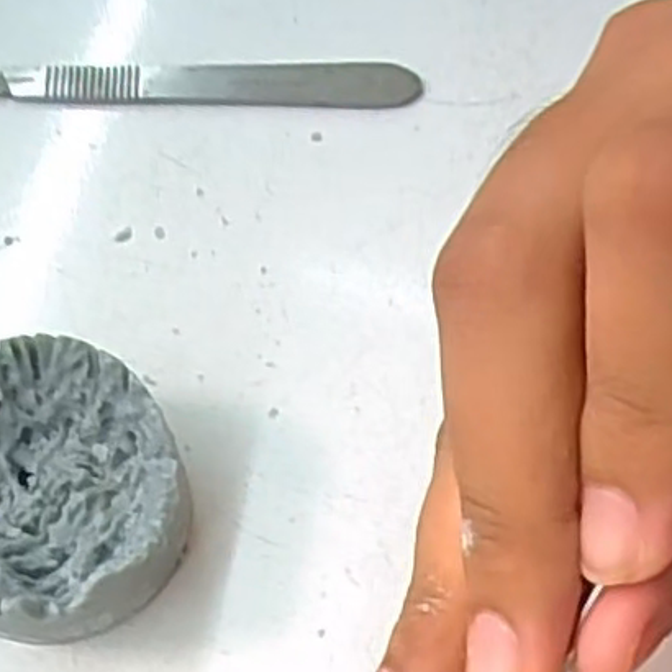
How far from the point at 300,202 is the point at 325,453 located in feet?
0.205

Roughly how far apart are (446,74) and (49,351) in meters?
0.129

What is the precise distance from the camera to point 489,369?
109 mm

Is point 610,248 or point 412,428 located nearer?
point 610,248

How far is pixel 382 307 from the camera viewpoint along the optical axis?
0.729 feet

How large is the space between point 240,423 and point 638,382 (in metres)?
0.119

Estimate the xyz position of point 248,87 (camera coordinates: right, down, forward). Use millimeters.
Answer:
(-22, -61, 246)

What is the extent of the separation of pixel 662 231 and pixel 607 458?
0.026 meters

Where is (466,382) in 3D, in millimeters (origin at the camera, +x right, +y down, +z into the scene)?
(14, 5, 110)

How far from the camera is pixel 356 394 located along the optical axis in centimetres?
21.2

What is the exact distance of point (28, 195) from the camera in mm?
228

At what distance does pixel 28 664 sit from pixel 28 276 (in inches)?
3.32

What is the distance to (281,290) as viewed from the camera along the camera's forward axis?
222mm

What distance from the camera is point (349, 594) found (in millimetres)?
193

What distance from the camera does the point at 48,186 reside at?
0.230m

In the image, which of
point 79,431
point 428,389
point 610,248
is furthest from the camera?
point 428,389

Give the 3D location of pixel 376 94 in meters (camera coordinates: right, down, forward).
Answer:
(0.010, -0.060, 0.250)

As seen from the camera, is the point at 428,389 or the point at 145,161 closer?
the point at 428,389

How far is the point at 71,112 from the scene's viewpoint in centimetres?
23.9

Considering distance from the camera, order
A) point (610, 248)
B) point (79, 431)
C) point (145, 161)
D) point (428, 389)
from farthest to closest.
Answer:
point (145, 161), point (428, 389), point (79, 431), point (610, 248)

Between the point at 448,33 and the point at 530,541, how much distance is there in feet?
0.601

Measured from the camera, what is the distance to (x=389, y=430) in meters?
0.209

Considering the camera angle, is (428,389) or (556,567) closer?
(556,567)
